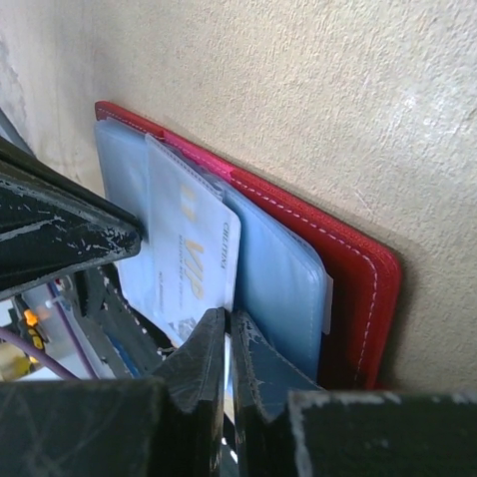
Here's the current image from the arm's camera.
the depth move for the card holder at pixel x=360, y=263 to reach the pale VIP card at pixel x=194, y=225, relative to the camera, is farther
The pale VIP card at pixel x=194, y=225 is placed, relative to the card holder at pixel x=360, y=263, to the left in this shot.
